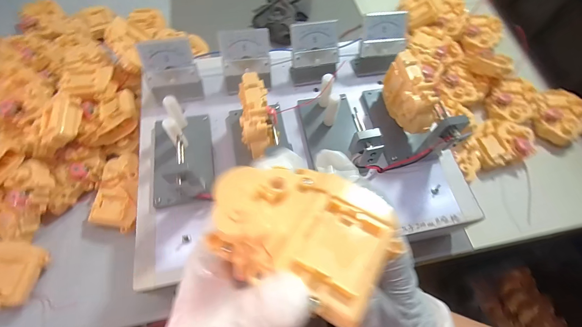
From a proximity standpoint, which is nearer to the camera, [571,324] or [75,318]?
[75,318]

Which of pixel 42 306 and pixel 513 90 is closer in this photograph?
pixel 42 306

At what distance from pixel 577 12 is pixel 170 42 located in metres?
0.623

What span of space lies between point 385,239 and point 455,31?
0.578m

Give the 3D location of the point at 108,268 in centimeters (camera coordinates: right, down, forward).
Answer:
(-23.1, 13.3, 35.5)

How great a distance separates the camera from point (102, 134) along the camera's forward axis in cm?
37.8

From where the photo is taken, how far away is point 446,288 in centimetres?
84.7

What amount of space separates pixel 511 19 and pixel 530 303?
931 mm

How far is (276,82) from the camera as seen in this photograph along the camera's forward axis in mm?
416

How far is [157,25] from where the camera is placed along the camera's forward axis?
0.516 metres

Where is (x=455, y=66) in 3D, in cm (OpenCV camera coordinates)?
(29.3, -17.2, 49.7)

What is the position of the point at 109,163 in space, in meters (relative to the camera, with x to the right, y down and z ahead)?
(-0.246, 0.000, 0.380)

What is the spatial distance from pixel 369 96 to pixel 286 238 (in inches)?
12.01

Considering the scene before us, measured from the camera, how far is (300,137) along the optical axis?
371 mm

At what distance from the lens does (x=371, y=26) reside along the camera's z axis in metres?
0.378

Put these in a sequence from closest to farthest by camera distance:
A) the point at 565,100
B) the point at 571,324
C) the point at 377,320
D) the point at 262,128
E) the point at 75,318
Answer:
the point at 377,320 < the point at 262,128 < the point at 75,318 < the point at 565,100 < the point at 571,324

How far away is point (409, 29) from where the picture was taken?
1.756 feet

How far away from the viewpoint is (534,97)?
464mm

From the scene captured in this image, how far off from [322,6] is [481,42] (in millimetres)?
315

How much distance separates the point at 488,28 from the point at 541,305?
1032 mm

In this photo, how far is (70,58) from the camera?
410mm

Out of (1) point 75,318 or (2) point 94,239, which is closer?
(1) point 75,318

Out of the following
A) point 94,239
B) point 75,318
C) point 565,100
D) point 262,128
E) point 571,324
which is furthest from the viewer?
point 571,324
